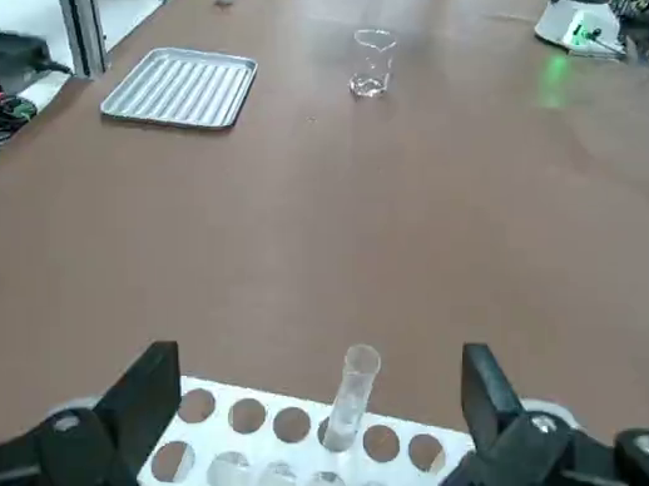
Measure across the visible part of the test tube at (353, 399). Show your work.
Real size ~ 1.7 cm
Opposite edges: (338, 394), (367, 404)
Size in the image = sqrt((367 - 338)**2 + (404 - 394)**2) = 31 px
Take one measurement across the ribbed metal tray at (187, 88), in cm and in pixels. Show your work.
Real size ~ 19.9 cm
Opposite edges: (122, 80), (246, 95)
Size in the image = sqrt((246 - 122)**2 + (95 - 80)**2) = 125 px
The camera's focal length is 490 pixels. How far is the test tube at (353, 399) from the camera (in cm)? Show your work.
Depth = focal length * real size / size in the image = 490 * 1.7 / 31 = 26.9 cm
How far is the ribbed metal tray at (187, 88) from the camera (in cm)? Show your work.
Depth = focal length * real size / size in the image = 490 * 19.9 / 125 = 78.0 cm
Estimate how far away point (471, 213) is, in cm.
64.6
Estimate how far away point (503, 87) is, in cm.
98.3
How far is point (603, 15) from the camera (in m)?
1.20
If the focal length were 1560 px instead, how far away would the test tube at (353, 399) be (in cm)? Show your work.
Depth = focal length * real size / size in the image = 1560 * 1.7 / 31 = 85.5 cm
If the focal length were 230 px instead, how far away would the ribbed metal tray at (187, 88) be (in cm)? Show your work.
Depth = focal length * real size / size in the image = 230 * 19.9 / 125 = 36.6 cm
